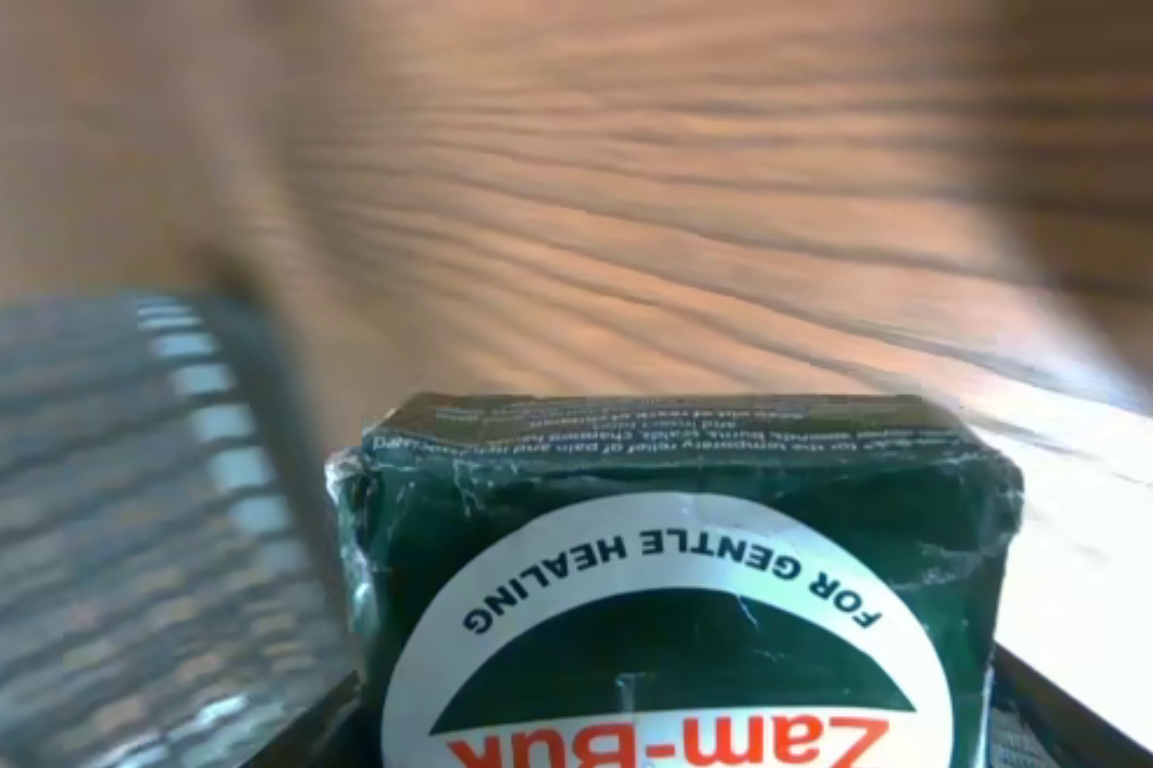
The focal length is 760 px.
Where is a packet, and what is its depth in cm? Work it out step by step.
Pixel: (678, 580)
Endpoints: (353, 616), (995, 616)
Span in the image = 995 − 353 = 642 px
True span ≈ 6.0 cm
Depth = focal length × true span ÷ span in the image = 760 × 6.0 ÷ 642 = 7.1 cm
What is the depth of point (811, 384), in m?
0.160
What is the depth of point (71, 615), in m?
0.410
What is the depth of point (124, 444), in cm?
42.3
